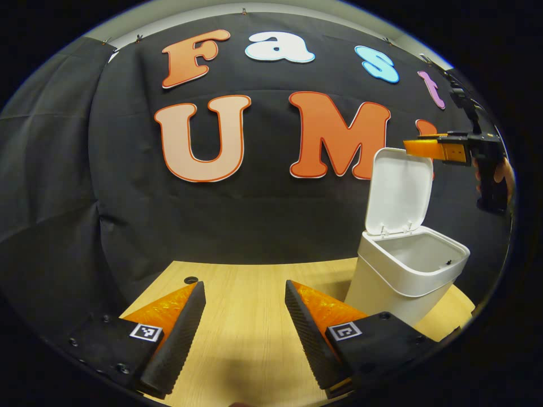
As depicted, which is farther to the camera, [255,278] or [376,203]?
[255,278]

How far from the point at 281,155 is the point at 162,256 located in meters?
0.683

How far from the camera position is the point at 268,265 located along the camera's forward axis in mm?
766

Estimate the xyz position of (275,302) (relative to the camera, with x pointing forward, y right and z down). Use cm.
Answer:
(55.4, 2.6, 39.4)

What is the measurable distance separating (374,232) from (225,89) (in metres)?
0.621

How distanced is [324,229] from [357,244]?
208 millimetres

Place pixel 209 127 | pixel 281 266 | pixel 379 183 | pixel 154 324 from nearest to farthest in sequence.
1. pixel 154 324
2. pixel 379 183
3. pixel 209 127
4. pixel 281 266

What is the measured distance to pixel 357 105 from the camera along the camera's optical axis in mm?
496

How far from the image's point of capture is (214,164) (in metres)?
0.557

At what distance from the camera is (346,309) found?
9.1 cm

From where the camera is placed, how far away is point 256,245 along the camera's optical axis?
2.325ft

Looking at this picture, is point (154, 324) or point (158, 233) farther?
point (158, 233)

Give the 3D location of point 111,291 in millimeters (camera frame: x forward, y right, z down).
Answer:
(394, -578, 383)

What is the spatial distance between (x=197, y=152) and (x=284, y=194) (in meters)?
0.336

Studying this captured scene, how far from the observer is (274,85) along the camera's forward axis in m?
0.465

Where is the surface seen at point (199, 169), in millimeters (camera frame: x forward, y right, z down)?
(558, -235, -132)

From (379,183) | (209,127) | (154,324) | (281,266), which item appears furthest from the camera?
(281,266)

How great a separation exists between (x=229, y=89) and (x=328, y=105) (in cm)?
32.3

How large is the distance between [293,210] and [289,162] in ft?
0.645

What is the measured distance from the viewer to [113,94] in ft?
1.046

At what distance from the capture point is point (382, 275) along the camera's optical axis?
0.253 metres

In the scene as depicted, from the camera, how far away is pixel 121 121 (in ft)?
1.272
